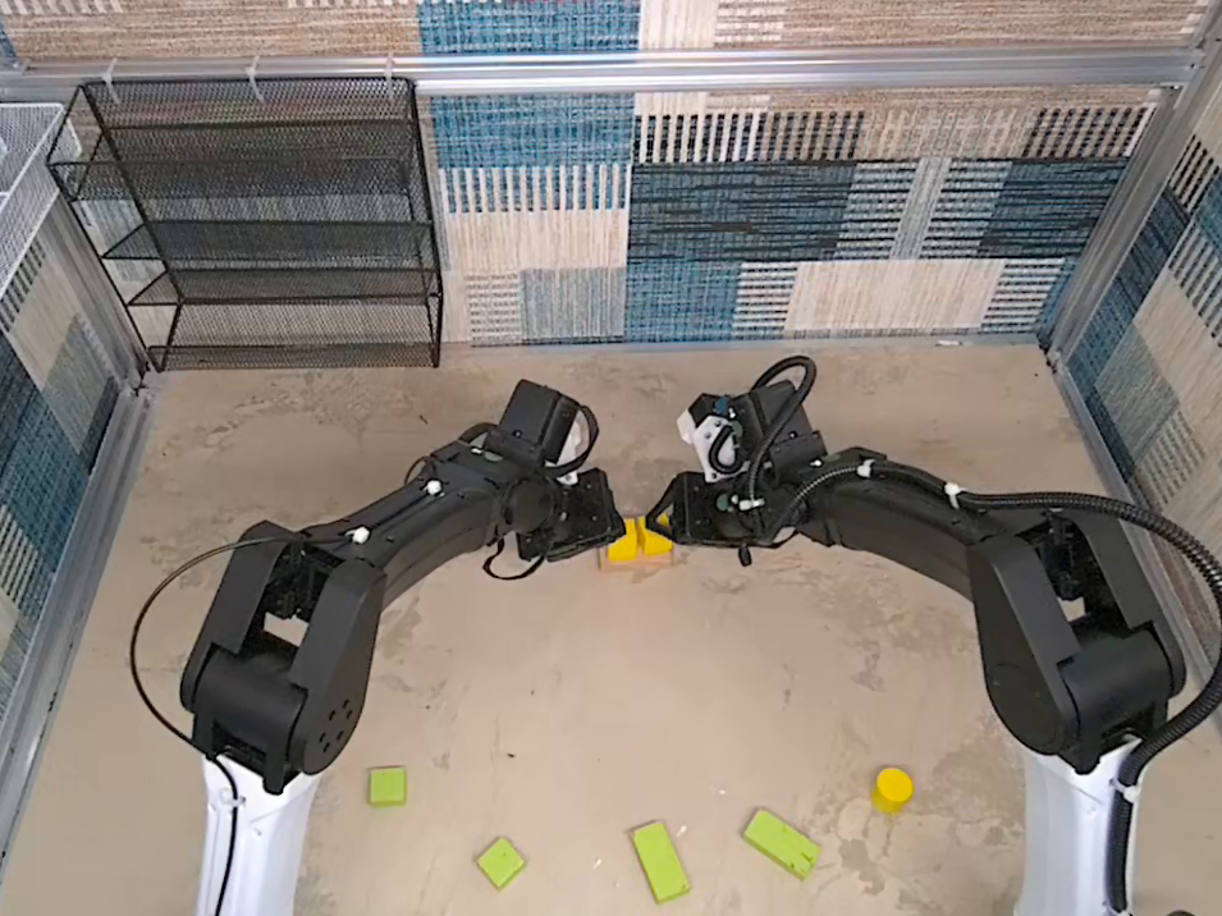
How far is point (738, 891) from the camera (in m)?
0.82
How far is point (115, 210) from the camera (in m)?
1.10
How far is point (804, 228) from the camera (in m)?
1.14
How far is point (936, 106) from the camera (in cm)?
102.4
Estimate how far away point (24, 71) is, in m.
0.94
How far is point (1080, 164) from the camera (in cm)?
107.6
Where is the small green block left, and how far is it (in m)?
(388, 786), 0.873 m
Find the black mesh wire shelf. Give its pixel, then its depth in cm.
(238, 223), 112.2 cm
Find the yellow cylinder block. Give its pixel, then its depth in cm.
(895, 786), 86.1 cm
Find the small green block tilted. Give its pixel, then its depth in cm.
(499, 862), 83.4 cm
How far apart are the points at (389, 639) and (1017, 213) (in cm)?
86.0
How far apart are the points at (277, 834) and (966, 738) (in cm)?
63.7
